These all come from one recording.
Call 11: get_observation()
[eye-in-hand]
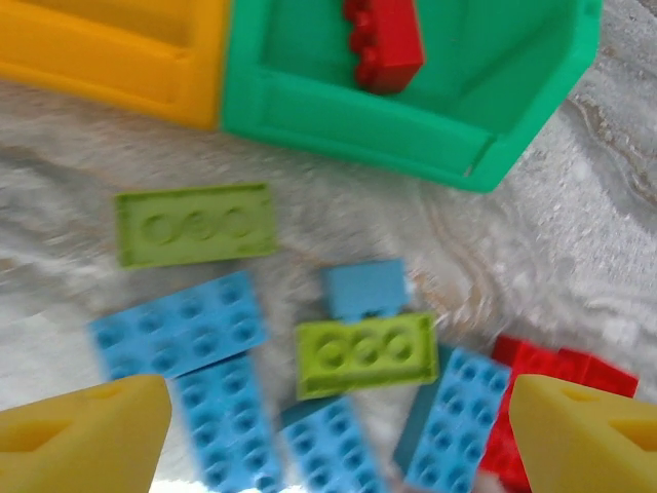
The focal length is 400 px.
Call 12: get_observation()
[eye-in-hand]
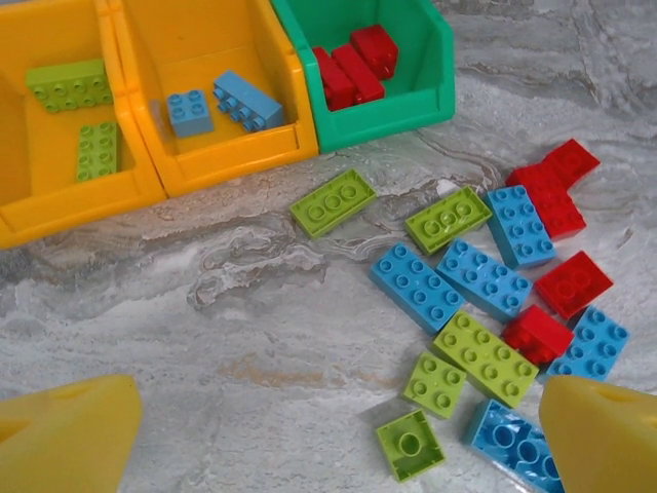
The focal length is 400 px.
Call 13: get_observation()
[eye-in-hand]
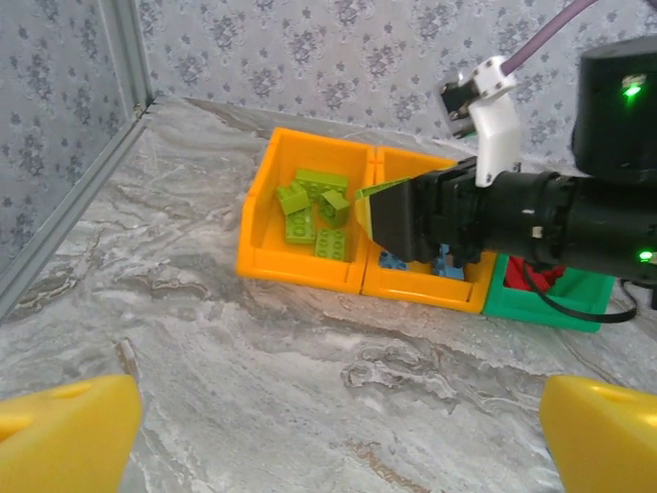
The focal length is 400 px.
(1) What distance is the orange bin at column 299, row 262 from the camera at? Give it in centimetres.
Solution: Approx. 38.2 centimeters
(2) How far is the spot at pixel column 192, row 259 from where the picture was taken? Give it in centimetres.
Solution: Approx. 41.9 centimeters
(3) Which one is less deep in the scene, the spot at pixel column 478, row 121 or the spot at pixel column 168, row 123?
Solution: The spot at pixel column 478, row 121
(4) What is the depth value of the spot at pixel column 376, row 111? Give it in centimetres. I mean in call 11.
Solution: Approx. 15.2 centimeters
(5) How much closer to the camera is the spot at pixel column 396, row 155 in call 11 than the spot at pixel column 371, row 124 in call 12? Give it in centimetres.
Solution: 15.5 centimeters
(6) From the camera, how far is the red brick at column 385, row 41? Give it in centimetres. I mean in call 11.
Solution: Approx. 16.6 centimeters
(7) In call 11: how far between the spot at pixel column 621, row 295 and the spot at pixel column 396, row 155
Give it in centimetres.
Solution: Approx. 16.3 centimeters
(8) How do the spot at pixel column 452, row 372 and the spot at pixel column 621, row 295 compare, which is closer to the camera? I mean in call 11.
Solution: The spot at pixel column 452, row 372
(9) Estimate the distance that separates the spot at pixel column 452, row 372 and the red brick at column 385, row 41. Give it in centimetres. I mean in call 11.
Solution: Approx. 14.7 centimeters
